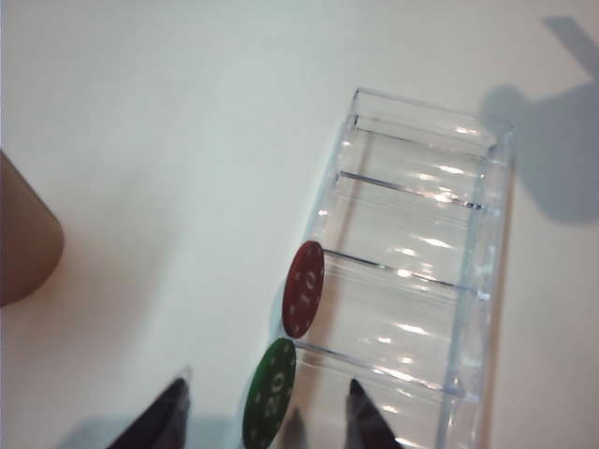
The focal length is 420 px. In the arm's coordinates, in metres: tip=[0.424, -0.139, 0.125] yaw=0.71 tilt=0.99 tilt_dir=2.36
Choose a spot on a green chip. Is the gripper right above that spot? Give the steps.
Green chip: pixel (267, 401)
Spot straight below the gripper: (303, 418)
Offset right in the image ≈ -0.009 m
Offset up in the image ≈ 0.003 m
Image right, in the arm's axes = (cos(yaw), sin(yaw)) = (cos(0.71), sin(0.71)) = (0.758, 0.652)
Image up, in the arm's axes = (-sin(yaw), cos(yaw)) = (-0.652, 0.758)
Move = offset right × image right + offset up × image up = -0.009 × (0.758, 0.652) + 0.003 × (-0.652, 0.758) = (-0.009, -0.004) m
Goal = tip + move = (0.424, -0.139) + (-0.009, -0.004) = (0.415, -0.143) m
Distance to move = √((-0.009)² + (-0.004)²) = 0.010 m
Lined up (within 0.02 m)? 0.010 < 0.02, so yes
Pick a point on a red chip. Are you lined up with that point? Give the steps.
Red chip: pixel (306, 270)
Spot straight below the gripper: (303, 418)
Offset right in the image ≈ 0.003 m
Offset up in the image ≈ 0.048 m
Image right, in the arm's axes = (cos(yaw), sin(yaw)) = (cos(0.71), sin(0.71)) = (0.758, 0.652)
Image up, in the arm's axes = (-sin(yaw), cos(yaw)) = (-0.652, 0.758)
Move = offset right × image right + offset up × image up = 0.003 × (0.758, 0.652) + 0.048 × (-0.652, 0.758) = (-0.029, 0.038) m
Goal = tip + move = (0.424, -0.139) + (-0.029, 0.038) = (0.395, -0.101) m
Distance to move = √((-0.029)² + 0.038²) = 0.048 m
Lined up (within 0.02 m)? 0.048 ≥ 0.02, so no
